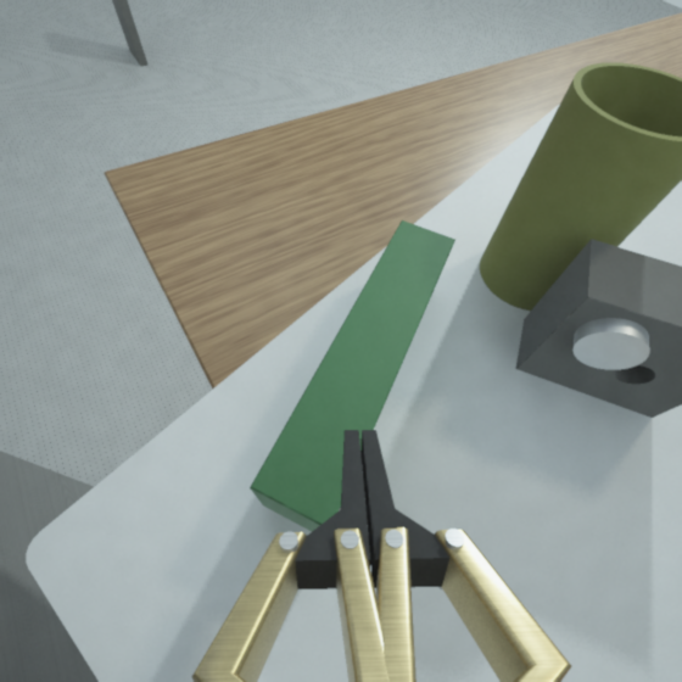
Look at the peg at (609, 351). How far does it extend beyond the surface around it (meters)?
0.01 meters
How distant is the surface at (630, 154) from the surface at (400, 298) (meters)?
0.12 meters
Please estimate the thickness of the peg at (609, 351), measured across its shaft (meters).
0.03 meters
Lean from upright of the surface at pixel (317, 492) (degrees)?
90 deg
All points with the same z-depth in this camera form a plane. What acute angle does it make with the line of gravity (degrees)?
59 deg
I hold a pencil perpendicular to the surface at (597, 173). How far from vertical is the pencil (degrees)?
90 deg
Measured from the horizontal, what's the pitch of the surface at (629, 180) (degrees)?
90 deg
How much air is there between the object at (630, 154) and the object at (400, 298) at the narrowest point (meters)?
0.04 meters
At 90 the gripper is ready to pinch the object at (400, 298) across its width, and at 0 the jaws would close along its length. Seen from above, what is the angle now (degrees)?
64 deg
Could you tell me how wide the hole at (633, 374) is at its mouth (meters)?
0.02 meters
